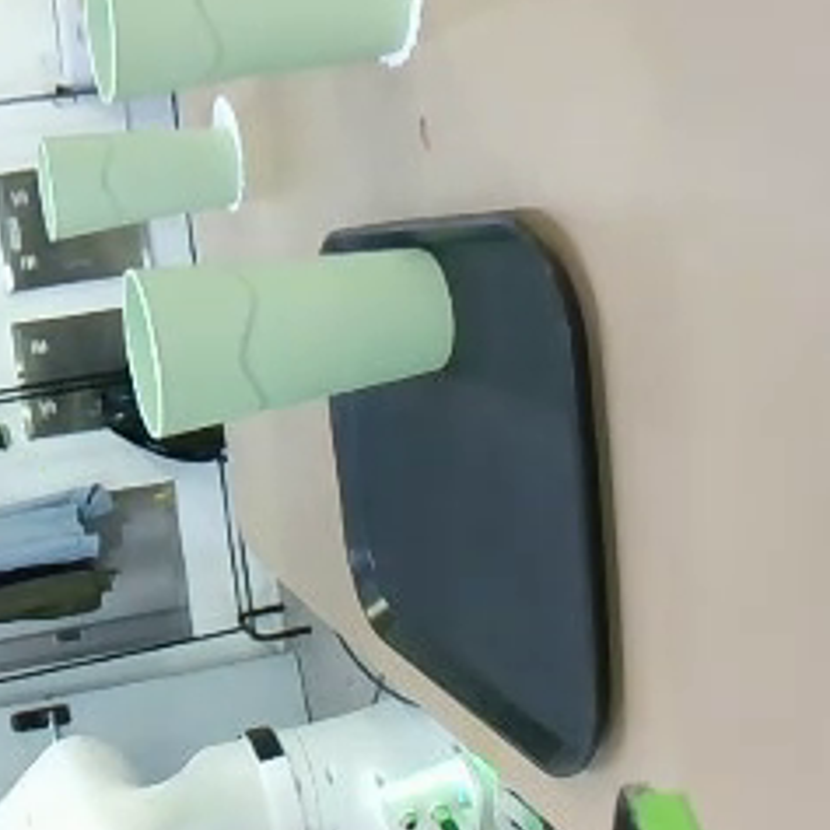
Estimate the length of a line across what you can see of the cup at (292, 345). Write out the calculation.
Physical span ≈ 6.9 cm
Endpoints: (276, 264), (303, 401)
Span in the image = √((303 - 276)² + (401 - 264)²) = 140 px
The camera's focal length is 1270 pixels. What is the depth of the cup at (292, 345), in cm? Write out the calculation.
Depth = focal length · physical span / span in the image = 1270 · 6.9 / 140 = 62.6 cm
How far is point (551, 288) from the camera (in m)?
0.515
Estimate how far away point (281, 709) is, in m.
4.691
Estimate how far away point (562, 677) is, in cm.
57.9
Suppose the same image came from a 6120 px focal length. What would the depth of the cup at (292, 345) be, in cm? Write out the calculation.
Depth = focal length · physical span / span in the image = 6120 · 6.9 / 140 = 301.6 cm
